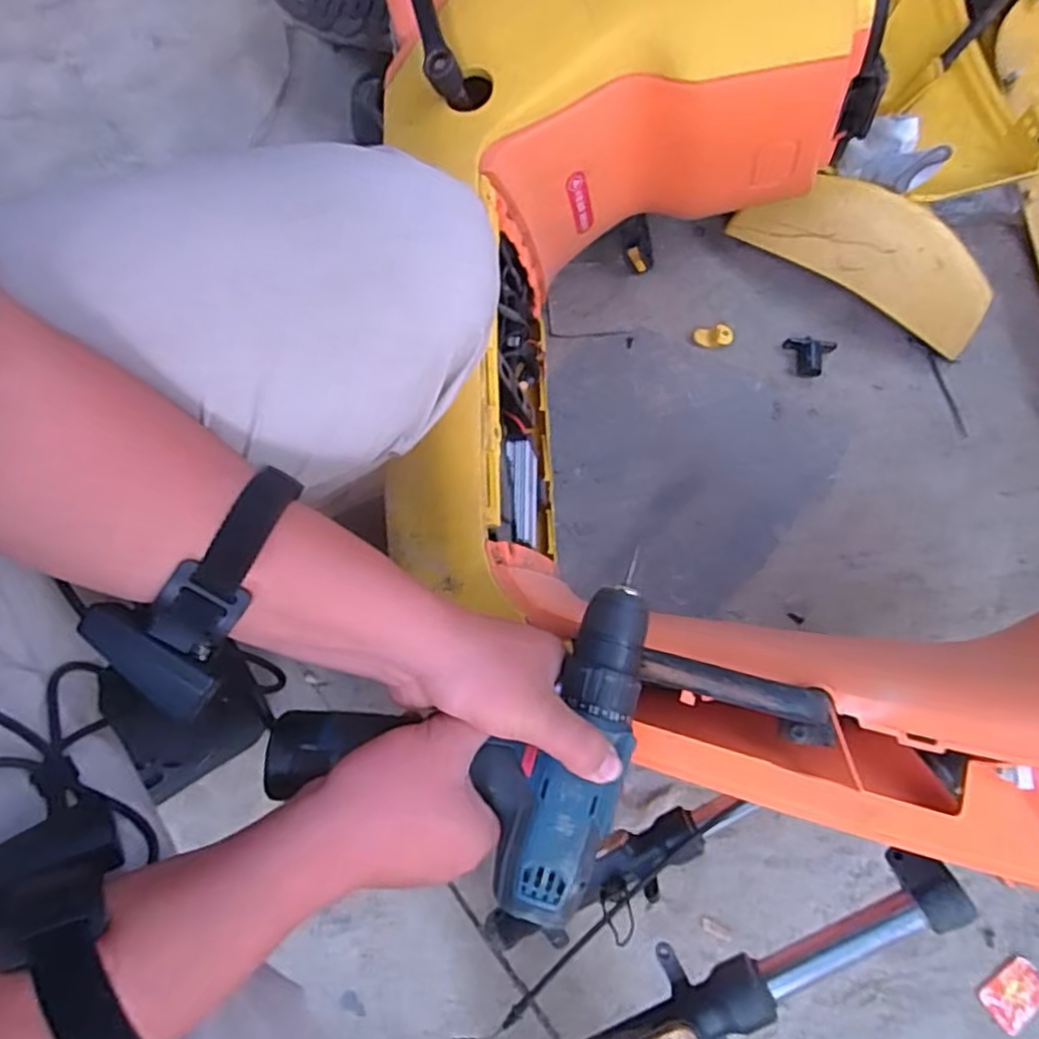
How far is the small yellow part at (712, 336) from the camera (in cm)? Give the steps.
Edge pixels: (691, 342), (734, 332)
Physical span ≈ 5.3 cm
Span in pixels = √((734 − 691)² + (342 − 332)²) = 44 px
Focal length ≈ 680 px
Distance = focal length × physical span ÷ span in pixels = 680 × 5.3 ÷ 44 = 81.9 cm
